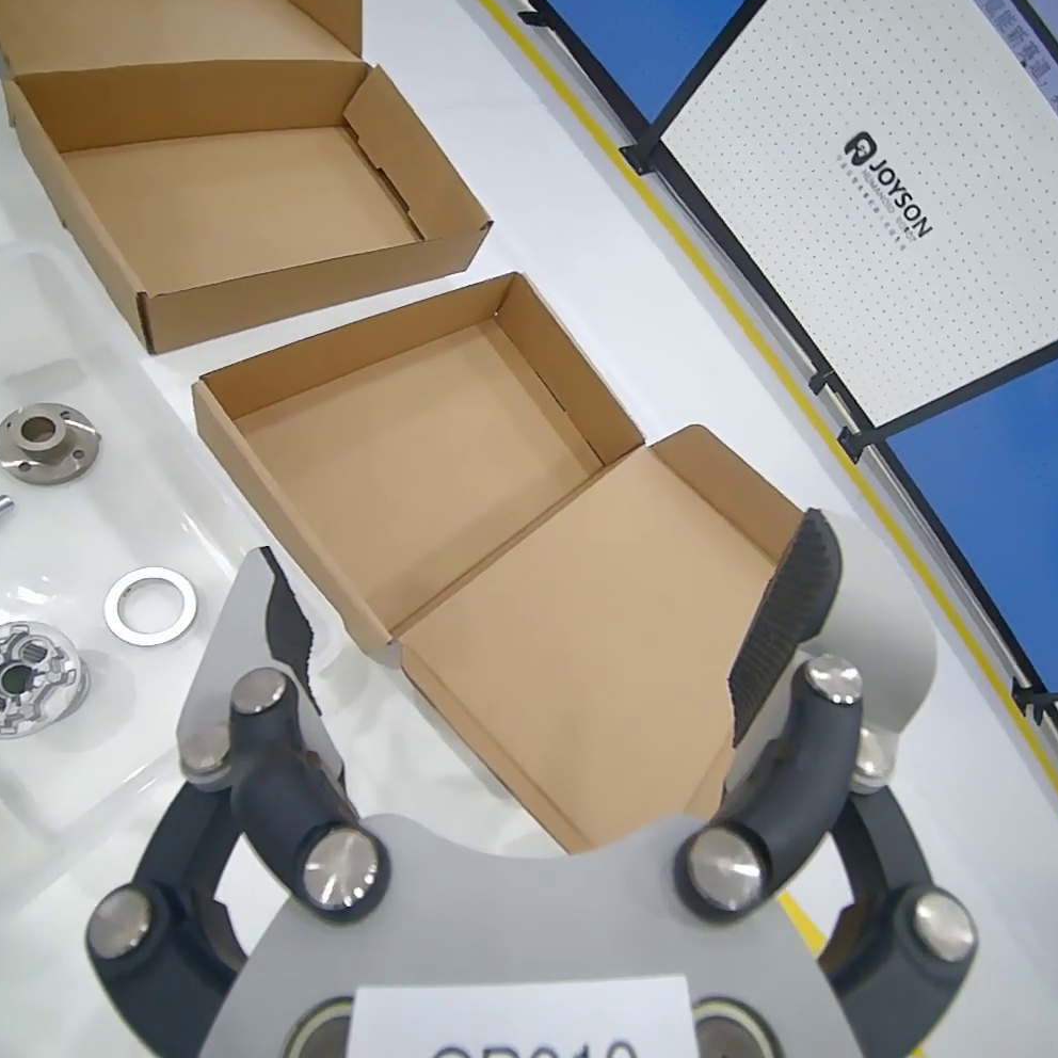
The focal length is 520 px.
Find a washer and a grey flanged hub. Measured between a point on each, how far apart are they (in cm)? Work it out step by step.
Washer: pixel (133, 578), depth ≈ 31.1 cm
Grey flanged hub: pixel (48, 442), depth ≈ 29.8 cm
Offset in the image plane ≈ 9.8 cm
Depth offset = 31.1 − 29.8 = 1.3 cm
Straight-line distance = √(offset in the image plane² + depth offset²) = √(9.8² + 1.3²) = 9.9 cm
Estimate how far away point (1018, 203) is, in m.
1.230
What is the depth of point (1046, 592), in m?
1.824
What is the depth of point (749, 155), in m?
1.578
